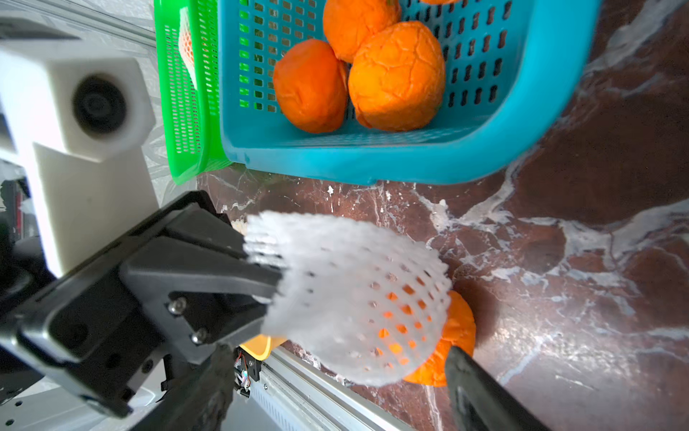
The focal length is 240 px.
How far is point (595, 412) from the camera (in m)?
0.135
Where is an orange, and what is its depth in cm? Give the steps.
Pixel: (458, 336)
Endpoints: (428, 385), (469, 307)
Span in the image = sqrt((469 - 428)**2 + (385 - 307)**2) = 88 px
Real span ~ 5.6 cm
Depth = focal length * real span / span in the image = 240 * 5.6 / 88 = 15.3 cm
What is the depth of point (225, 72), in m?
0.229
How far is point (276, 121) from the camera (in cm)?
25.7
